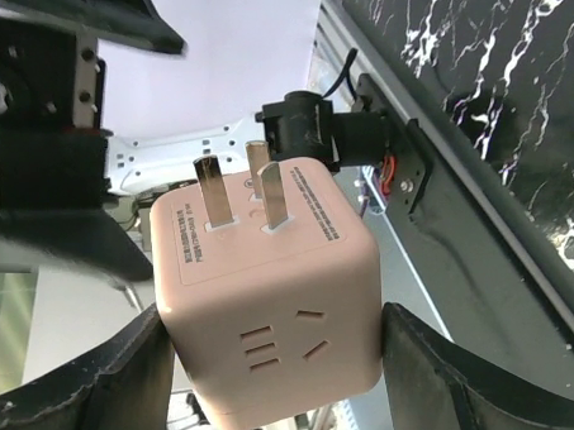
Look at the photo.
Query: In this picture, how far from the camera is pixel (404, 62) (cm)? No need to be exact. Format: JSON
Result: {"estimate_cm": 55}
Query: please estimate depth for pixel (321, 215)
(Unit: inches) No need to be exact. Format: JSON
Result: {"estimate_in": 5}
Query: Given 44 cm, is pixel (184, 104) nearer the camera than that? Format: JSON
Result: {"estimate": false}
